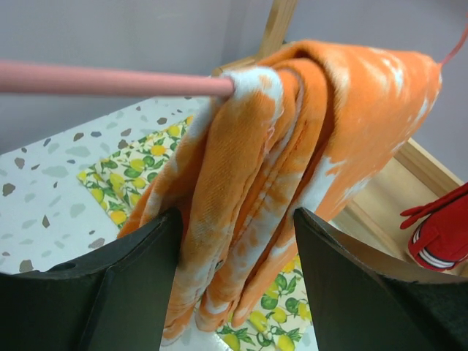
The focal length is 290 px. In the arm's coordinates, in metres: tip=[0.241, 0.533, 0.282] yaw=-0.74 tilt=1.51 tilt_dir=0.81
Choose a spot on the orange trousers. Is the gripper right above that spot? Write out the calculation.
Orange trousers: at (292, 124)
Where the gripper would land: (237, 214)
Error right in the image ≈ 0.010 m
Error up in the image ≈ 0.008 m
Image right, in the arm's axes = (cos(yaw), sin(yaw)) = (cos(-0.74), sin(-0.74)) = (0.738, -0.674)
Image up, in the arm's axes = (-sin(yaw), cos(yaw)) = (0.674, 0.738)
Move = error right × image right + error up × image up = 0.010 × (0.738, -0.674) + 0.008 × (0.674, 0.738) = (0.013, -0.001) m
Goal = tip + move = (0.241, 0.533) + (0.013, -0.001) = (0.254, 0.532) m
Length of the move = √(0.013² + (-0.001)²) = 0.013 m
Lined up (within 0.02 m)? 0.013 < 0.02, so yes
